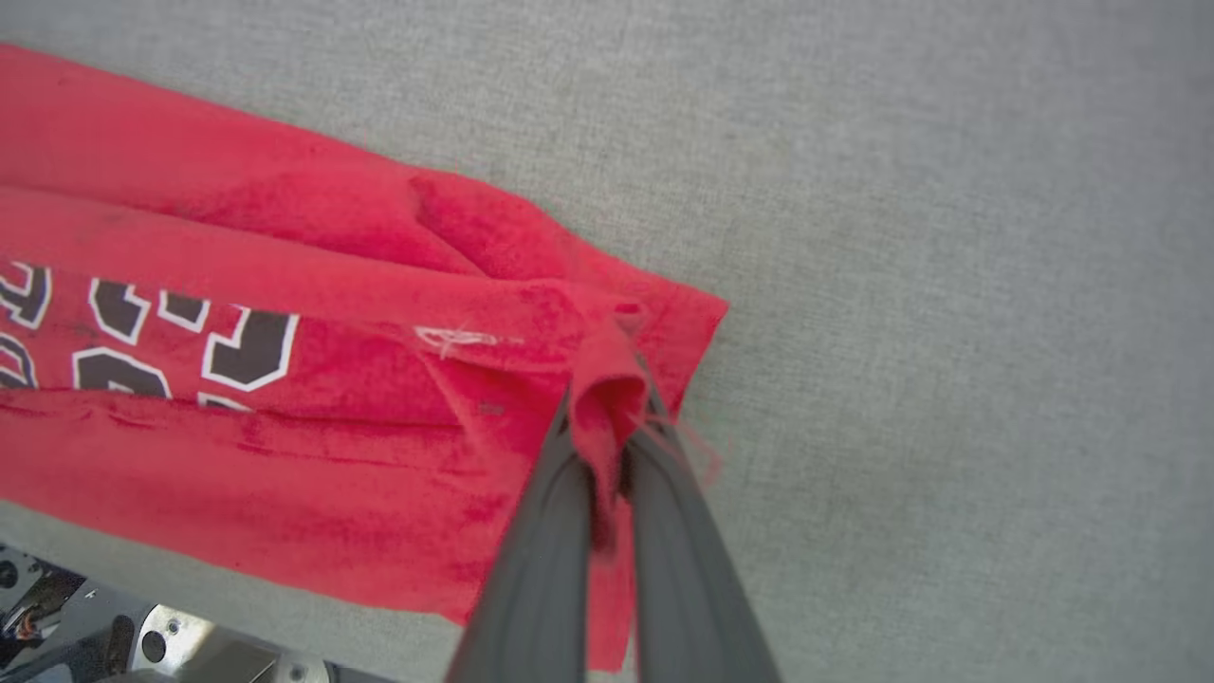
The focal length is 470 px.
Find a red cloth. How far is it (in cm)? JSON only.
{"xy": [414, 309], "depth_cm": 14.7}
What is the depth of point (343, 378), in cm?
15.9
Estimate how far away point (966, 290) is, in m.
0.162
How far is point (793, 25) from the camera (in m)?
0.164
